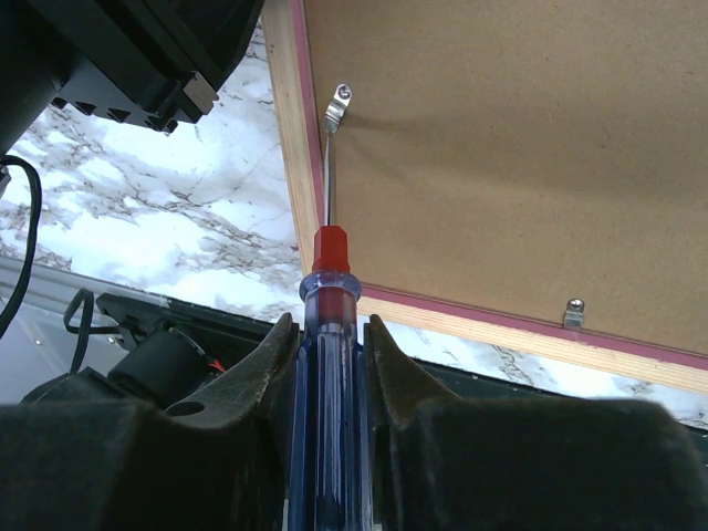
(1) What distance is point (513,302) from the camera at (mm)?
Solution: approximately 220mm
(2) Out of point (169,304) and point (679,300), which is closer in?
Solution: point (679,300)
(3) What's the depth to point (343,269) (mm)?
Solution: approximately 140mm
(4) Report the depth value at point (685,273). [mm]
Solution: approximately 177mm
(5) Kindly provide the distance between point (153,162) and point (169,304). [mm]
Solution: approximately 142mm
